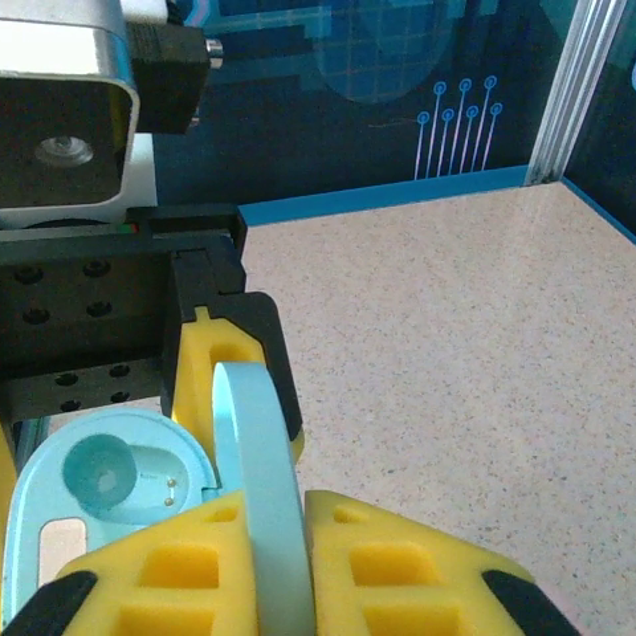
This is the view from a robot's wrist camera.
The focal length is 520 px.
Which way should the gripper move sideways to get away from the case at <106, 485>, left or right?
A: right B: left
A: right
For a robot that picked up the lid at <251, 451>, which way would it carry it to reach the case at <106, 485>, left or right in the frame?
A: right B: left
B: left
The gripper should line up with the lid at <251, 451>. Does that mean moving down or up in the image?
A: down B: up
B: up
